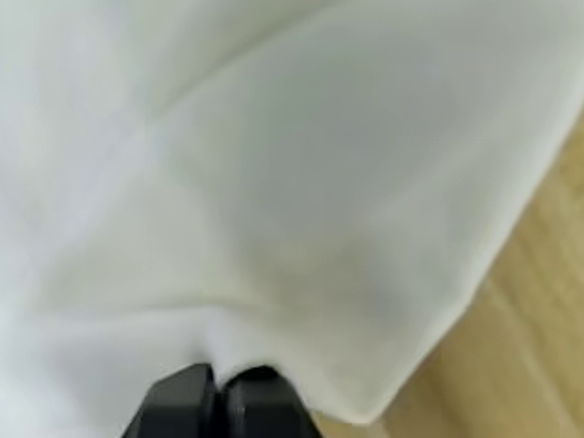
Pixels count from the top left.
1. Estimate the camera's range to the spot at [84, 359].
11.2 cm
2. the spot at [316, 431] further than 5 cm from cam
yes
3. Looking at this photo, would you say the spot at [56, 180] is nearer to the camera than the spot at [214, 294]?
no
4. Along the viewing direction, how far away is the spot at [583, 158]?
8.4 cm
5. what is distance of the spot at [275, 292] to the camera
9.4 cm
